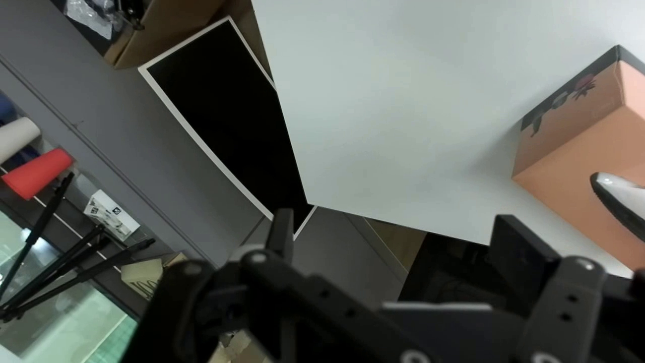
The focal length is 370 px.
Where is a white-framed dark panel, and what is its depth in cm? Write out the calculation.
Position in the image: (221, 116)
Edges: (182, 41), (305, 224)
Apparent size = sqrt((305 - 182)**2 + (224 - 41)**2) = 220 px
Physical size ~ 80.0 cm
Depth = focal length * physical size / apparent size = 370 * 80.0 / 220 = 134.5 cm
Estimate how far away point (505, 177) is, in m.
0.535
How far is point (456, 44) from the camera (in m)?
0.443
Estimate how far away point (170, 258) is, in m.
1.254
